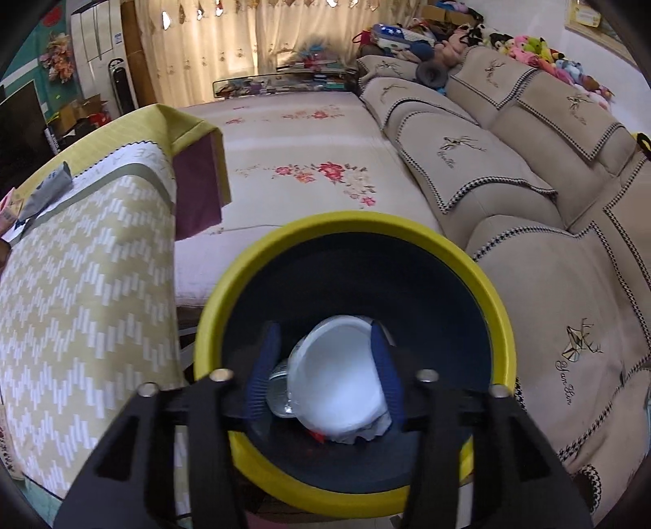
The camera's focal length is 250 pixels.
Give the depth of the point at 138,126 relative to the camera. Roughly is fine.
23 centimetres
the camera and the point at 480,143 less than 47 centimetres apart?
no
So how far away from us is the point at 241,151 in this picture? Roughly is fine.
116 centimetres
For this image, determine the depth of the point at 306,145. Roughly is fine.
120 centimetres
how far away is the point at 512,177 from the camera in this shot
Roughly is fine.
63 centimetres
